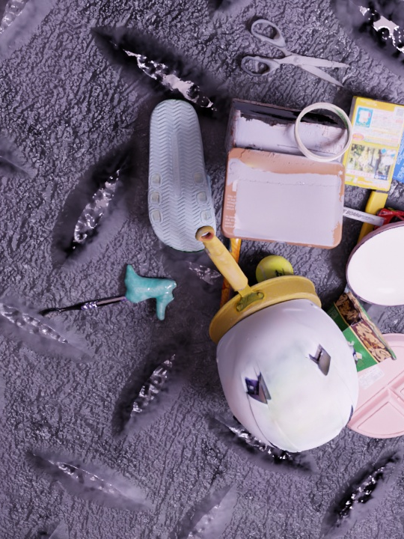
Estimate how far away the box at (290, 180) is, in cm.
103.6
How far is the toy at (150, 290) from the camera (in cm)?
119.5
